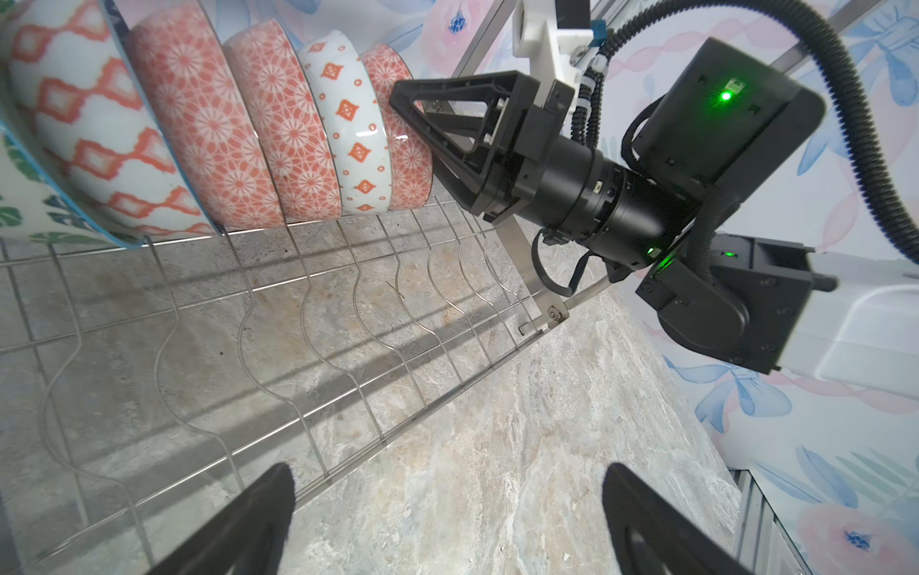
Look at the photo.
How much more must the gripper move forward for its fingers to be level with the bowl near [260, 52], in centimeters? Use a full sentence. Along the tool axis, the bowl near [260, 52] sits beyond the tool tip by 14.7 centimeters.
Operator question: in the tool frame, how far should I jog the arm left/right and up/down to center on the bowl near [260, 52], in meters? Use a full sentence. Aligning the claw with the bowl near [260, 52] in the end effector's frame takes 0.100 meters to the left and 0.118 meters up.
